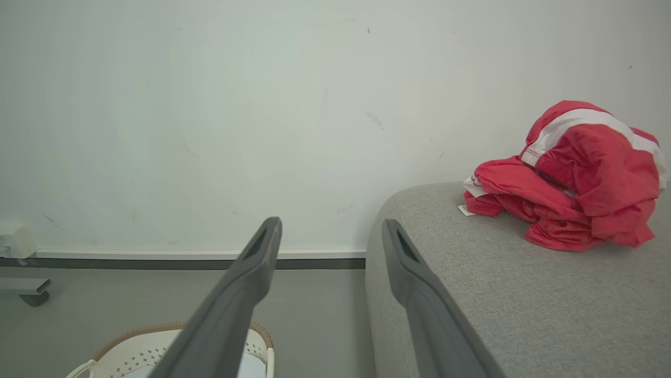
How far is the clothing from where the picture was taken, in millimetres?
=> 287
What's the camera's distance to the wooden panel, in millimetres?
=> Not found
